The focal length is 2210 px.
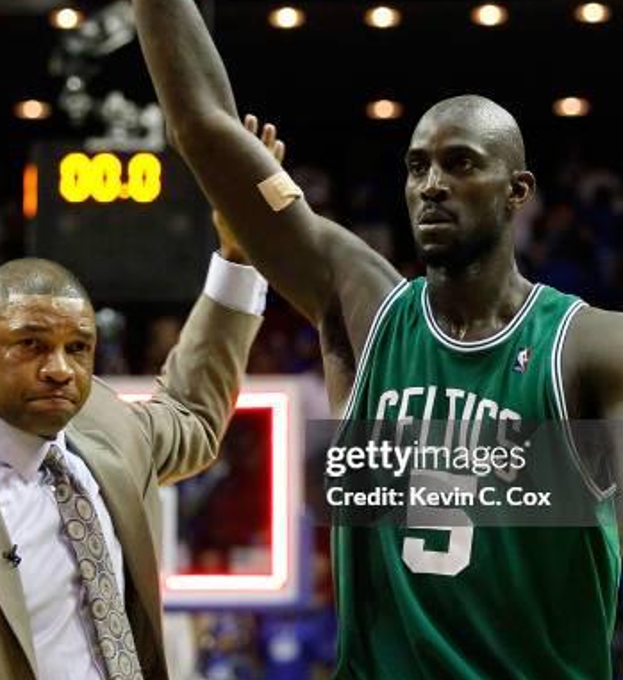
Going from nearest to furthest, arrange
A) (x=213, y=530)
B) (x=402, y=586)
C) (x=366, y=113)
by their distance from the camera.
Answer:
(x=402, y=586) → (x=213, y=530) → (x=366, y=113)

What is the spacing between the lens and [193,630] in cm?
1168

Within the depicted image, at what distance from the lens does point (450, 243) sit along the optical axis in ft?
12.9

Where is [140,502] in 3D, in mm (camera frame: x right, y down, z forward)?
(-360, 341, 4649)

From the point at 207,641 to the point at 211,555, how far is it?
15.5 feet

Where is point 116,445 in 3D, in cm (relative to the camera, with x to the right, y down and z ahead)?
(-42, 23, 477)

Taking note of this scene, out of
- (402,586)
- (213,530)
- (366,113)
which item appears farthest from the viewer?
(366,113)

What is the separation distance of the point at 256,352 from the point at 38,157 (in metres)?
7.35

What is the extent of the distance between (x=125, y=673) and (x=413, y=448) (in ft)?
2.74

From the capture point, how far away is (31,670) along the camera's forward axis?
14.0ft

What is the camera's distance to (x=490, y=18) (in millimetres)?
18507

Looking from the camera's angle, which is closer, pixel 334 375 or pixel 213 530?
pixel 334 375

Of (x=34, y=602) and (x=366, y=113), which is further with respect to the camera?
(x=366, y=113)

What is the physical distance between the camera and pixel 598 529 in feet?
12.7

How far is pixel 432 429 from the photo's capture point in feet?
12.9

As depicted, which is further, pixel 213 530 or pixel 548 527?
pixel 213 530

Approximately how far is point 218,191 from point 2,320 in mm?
507

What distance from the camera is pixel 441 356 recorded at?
3.98 metres

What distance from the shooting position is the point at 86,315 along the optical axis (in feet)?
14.4

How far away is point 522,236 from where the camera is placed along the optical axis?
19.2 meters

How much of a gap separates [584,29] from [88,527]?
50.1 feet

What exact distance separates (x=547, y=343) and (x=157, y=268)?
5331mm

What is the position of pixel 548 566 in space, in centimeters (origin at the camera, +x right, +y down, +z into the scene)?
(41, 39, 386)
